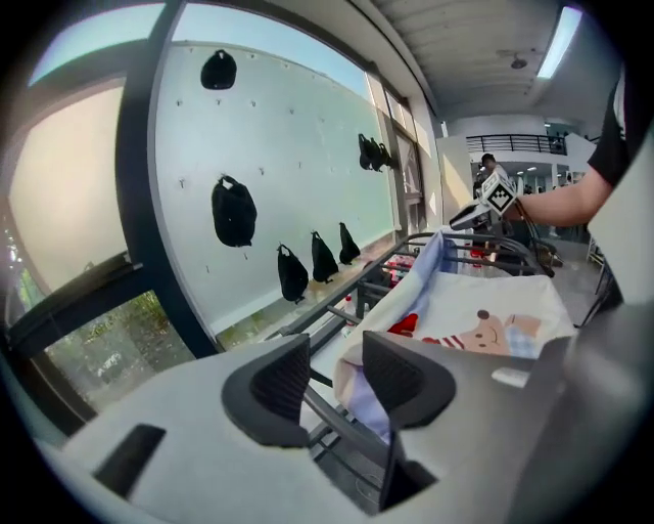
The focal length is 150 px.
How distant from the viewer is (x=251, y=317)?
0.592m

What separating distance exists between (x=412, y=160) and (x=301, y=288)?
86.43 inches

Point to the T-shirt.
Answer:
(480, 329)

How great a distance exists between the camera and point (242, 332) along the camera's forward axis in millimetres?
565

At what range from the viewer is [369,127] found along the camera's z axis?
103.9 cm

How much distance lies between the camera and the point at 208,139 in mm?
383

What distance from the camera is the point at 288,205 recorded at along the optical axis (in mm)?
658

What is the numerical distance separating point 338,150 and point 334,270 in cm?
72.5

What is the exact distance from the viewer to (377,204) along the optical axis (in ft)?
3.956

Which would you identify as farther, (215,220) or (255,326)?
(255,326)

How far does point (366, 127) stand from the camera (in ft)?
3.311

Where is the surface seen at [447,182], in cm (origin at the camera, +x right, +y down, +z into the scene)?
(157.9, -103.0, 170.1)

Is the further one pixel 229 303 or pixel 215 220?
pixel 229 303

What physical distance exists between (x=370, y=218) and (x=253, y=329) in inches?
40.83

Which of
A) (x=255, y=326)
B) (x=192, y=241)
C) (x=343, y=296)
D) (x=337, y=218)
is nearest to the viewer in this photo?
(x=343, y=296)

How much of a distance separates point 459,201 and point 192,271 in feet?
8.777

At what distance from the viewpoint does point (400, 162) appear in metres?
1.259

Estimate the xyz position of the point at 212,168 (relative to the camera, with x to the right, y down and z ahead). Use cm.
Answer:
(-42.1, -31.6, 41.8)
